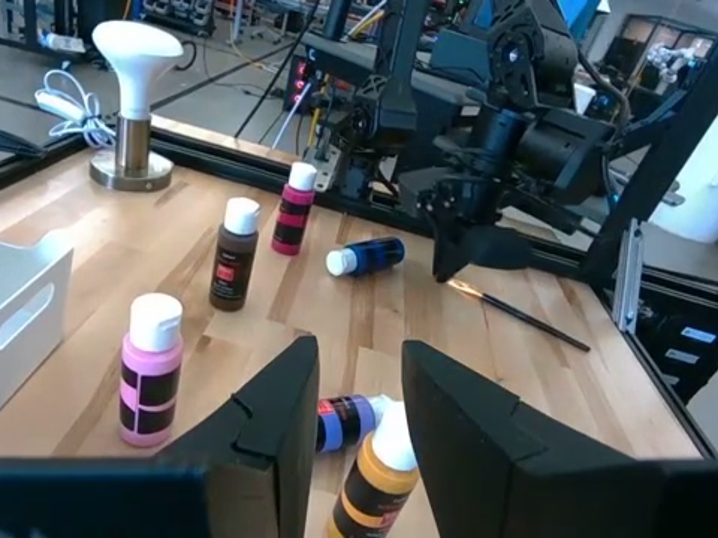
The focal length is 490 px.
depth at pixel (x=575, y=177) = 0.438 meters
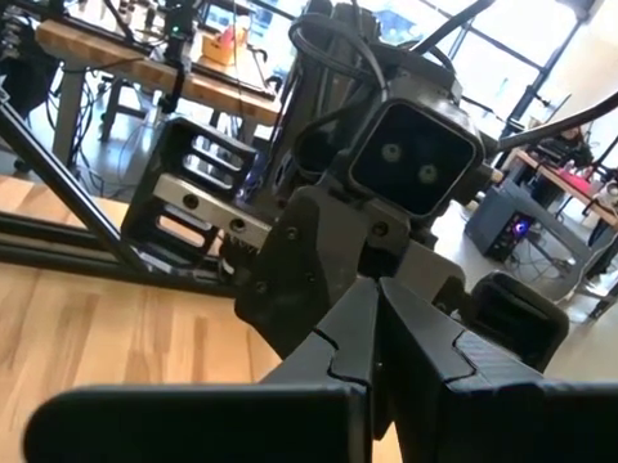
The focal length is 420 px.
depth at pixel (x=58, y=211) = 0.627 meters
